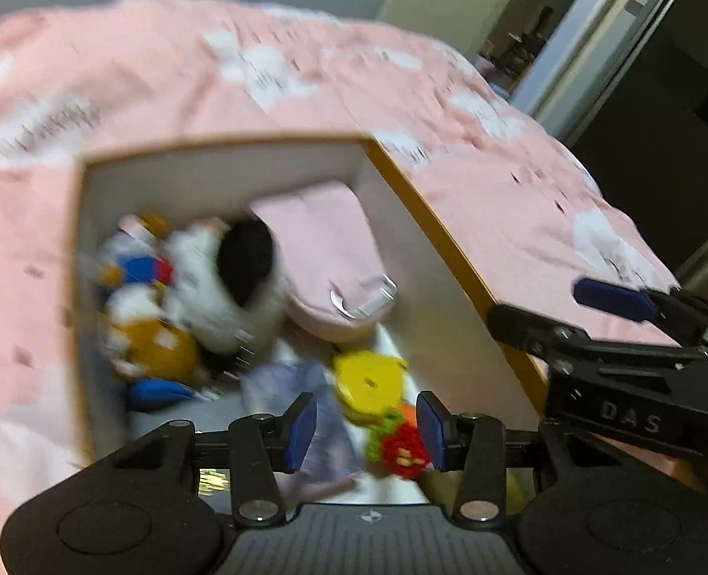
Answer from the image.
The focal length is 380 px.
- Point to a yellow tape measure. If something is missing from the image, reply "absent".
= x=369, y=380
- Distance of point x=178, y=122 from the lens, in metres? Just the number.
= 0.338
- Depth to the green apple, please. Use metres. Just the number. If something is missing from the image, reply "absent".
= absent
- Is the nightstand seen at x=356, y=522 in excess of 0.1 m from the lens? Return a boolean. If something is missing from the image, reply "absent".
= absent
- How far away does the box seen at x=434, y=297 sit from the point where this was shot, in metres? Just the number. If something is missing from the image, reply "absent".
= 0.245
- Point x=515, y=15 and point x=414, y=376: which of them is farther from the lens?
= point x=515, y=15
